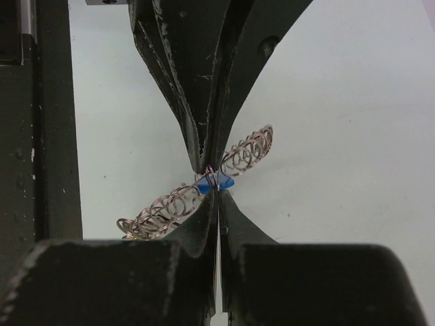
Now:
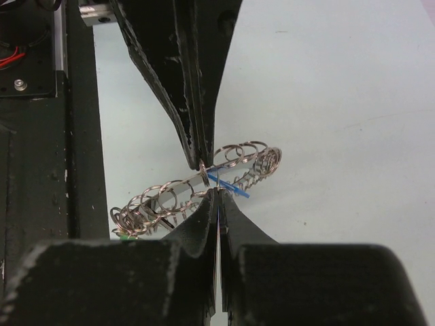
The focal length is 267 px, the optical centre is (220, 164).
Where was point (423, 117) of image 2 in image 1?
[410, 112]
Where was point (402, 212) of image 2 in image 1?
[383, 207]
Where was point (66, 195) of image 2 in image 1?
[33, 177]
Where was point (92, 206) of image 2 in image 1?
[63, 189]
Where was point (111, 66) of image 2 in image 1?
[88, 34]
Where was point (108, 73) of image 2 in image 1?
[84, 41]
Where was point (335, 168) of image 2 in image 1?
[322, 159]
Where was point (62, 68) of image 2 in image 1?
[29, 32]
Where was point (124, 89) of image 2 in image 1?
[102, 61]
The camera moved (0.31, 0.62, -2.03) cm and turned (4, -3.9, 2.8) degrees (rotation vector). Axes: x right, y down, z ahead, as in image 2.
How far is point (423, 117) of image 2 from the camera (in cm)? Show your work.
Match in image 1: (410, 112)
Lens distortion: small
Without the rotation = (410, 112) rotated by (-4, 3.9, -2.8) degrees = (434, 119)
Parallax in x = 434 - 423 = 11 px
Pixels from centre = 434 - 220 = 214 px
Depth = (focal length * move right - pixels from centre * move ahead) / parallax = (267 * 0.31 - 214 * (-2.03)) / 11 = (82.77 - (-434.42)) / 11 = 517.19 / 11 = 47.0 cm
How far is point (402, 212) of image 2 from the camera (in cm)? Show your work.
Match in image 1: (383, 207)
Lens distortion: small
Without the rotation = (383, 207) rotated by (-4, 3.9, -2.8) degrees = (414, 220)
Parallax in x = 414 - 402 = 12 px
Pixels from centre = 414 - 220 = 194 px
Depth = (focal length * move right - pixels from centre * move ahead) / parallax = (267 * 0.31 - 194 * (-2.03)) / 12 = (82.77 - (-393.82)) / 12 = 476.59 / 12 = 39.7 cm
